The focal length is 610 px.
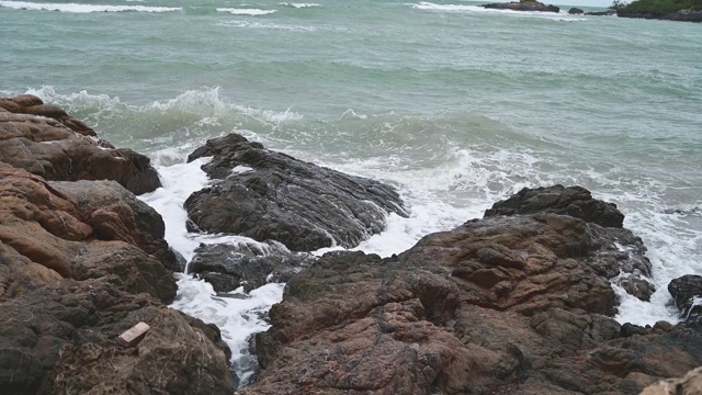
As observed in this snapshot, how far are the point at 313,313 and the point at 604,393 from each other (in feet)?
9.68

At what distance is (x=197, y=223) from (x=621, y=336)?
6244 millimetres

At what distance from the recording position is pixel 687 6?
252ft

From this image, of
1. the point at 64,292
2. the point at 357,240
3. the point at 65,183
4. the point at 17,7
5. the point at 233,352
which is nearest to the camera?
the point at 64,292

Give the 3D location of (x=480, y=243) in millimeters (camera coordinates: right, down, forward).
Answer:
(1813, 635, 8531)

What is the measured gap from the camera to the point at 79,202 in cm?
773

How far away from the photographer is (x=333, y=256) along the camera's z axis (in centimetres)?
803

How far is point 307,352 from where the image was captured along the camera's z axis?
588 cm

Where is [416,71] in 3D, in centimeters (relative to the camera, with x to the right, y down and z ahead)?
(285, -548, 2667)

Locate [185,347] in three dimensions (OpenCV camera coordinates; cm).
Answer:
(-145, 131, 537)

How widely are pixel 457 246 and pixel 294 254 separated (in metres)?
2.45

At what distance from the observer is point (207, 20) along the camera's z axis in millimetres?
41562

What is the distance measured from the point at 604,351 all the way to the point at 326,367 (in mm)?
2975

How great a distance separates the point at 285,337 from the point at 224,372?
846 millimetres

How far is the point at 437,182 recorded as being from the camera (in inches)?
543

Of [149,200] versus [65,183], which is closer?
[65,183]

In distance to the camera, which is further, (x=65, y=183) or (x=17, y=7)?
(x=17, y=7)

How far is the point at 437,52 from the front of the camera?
3338 centimetres

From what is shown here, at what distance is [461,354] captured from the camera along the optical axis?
602 centimetres

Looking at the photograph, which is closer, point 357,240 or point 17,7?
point 357,240

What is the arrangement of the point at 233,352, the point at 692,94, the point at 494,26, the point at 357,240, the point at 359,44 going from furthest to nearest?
the point at 494,26 > the point at 359,44 > the point at 692,94 > the point at 357,240 > the point at 233,352

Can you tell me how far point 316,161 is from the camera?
48.6ft

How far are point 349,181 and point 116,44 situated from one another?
69.9ft
